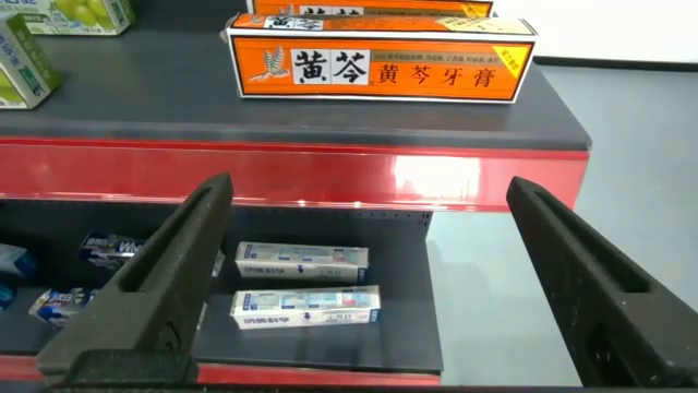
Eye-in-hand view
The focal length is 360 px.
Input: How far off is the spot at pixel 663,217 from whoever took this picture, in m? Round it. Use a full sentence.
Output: The camera is separated from the spot at pixel 663,217 by 1.87 meters.
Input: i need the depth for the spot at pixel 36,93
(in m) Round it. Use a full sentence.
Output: From where the picture was taken, the spot at pixel 36,93 is about 0.25 meters away.
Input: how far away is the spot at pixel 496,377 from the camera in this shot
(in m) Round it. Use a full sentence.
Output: The spot at pixel 496,377 appears at a camera distance of 1.31 meters.
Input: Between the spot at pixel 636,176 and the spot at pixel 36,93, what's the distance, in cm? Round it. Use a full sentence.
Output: The Euclidean distance from the spot at pixel 636,176 to the spot at pixel 36,93 measures 262 centimeters.
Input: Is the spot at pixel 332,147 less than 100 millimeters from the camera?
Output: No.
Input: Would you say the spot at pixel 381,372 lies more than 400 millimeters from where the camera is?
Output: Yes.
